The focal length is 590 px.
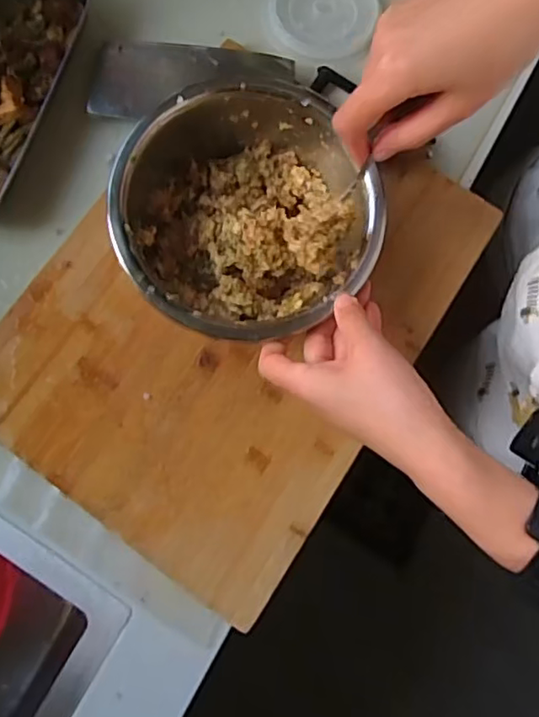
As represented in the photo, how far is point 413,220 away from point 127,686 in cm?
43.1

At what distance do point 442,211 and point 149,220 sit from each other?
253mm

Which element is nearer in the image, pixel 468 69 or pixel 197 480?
pixel 468 69

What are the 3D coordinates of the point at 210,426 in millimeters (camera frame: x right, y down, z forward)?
(-49, 52, 482)

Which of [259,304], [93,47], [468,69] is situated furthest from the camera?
[93,47]

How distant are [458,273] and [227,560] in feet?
0.972

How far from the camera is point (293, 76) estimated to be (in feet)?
1.714

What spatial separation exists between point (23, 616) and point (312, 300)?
52.4cm

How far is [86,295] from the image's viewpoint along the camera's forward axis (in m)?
0.476

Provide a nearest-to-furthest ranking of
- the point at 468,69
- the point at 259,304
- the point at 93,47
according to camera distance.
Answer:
the point at 468,69, the point at 259,304, the point at 93,47

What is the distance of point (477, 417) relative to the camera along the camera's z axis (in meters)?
0.583

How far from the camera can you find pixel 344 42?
0.533m

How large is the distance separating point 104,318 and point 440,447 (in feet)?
0.905

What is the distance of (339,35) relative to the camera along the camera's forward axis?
534 mm

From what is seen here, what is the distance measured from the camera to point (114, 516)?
46.5cm

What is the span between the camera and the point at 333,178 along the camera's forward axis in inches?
18.70

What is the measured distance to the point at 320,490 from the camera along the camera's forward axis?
1.598ft

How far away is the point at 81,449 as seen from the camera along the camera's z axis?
464mm

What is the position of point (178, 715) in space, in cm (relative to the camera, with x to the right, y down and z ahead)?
(-7.2, 26.2, 48.9)

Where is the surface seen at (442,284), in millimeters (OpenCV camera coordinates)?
(144, -65, 514)

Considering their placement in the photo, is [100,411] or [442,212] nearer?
[100,411]

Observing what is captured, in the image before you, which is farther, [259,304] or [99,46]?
[99,46]

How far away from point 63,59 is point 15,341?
0.850ft
